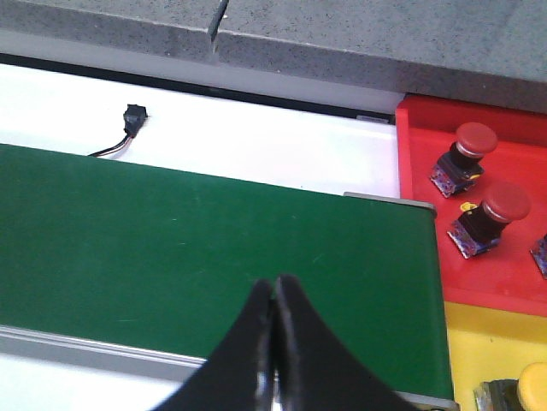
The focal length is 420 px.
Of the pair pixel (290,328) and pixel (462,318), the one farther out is pixel (462,318).
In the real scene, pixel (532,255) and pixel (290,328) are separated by 40.7 centimeters, point to point.
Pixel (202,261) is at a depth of 31.0 centimeters.
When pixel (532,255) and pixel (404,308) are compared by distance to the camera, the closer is pixel (404,308).
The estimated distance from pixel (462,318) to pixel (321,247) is 13.8 centimeters.
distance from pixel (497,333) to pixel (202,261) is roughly 25.4 centimeters
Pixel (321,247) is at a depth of 32.5 centimeters.
